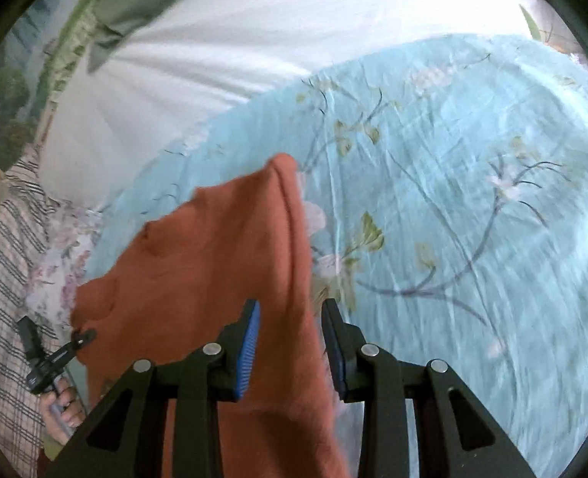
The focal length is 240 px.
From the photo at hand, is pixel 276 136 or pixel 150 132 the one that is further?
pixel 150 132

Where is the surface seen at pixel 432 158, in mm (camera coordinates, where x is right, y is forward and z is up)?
(104, 148, 61)

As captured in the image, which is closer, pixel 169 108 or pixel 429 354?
pixel 429 354

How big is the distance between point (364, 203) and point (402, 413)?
5.59 inches

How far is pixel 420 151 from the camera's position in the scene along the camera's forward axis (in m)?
0.156

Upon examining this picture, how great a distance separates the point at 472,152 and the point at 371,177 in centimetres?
8.6

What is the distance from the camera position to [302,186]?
210mm

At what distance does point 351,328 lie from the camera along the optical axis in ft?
0.296

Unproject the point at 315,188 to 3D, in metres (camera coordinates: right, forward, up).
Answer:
(0.019, 0.200, 0.043)

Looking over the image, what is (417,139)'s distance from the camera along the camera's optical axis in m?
0.161

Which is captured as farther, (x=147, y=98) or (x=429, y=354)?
(x=147, y=98)

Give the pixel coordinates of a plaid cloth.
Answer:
(9, 284)

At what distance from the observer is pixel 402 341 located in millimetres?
108

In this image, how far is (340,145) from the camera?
20.4 centimetres

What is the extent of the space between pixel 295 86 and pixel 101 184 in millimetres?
575

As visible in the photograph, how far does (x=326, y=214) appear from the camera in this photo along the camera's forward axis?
0.592ft

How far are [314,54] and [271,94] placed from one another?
0.105m

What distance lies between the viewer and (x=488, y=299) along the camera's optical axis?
0.299 feet

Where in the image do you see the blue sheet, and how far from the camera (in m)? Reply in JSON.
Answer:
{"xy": [464, 222], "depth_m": 0.118}
